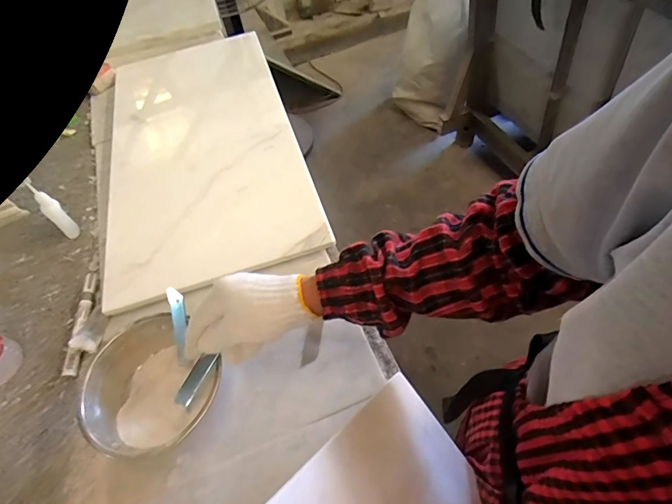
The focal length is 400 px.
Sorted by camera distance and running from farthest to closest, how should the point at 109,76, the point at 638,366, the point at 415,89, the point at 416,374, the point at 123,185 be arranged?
the point at 415,89 → the point at 416,374 → the point at 109,76 → the point at 123,185 → the point at 638,366

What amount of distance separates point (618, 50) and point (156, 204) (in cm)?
117.5

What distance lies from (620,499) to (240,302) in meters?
0.297

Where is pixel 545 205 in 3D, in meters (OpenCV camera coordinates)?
(0.133, -0.029, 0.256)

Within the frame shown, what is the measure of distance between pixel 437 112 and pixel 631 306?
1.963m

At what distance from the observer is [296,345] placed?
479mm

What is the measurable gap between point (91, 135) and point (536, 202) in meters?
0.823

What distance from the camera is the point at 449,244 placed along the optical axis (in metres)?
0.338

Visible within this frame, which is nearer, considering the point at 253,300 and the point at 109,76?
the point at 253,300

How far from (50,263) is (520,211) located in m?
0.649

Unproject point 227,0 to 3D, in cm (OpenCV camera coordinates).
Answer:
(-41.9, -97.3, 156.1)

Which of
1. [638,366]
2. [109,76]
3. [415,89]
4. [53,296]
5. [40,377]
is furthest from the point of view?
[415,89]

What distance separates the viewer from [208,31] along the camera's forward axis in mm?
933

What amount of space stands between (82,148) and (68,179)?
8.2cm

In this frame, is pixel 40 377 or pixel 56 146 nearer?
pixel 40 377

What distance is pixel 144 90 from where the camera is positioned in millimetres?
802

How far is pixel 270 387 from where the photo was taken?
452mm

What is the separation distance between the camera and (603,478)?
0.644ft

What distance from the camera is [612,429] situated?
0.183 meters

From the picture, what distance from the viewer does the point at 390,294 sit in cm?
35.9

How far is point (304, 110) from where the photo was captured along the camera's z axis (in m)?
2.284

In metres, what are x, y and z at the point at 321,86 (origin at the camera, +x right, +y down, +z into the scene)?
(-0.080, -0.930, 2.273)

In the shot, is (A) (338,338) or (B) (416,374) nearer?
(A) (338,338)
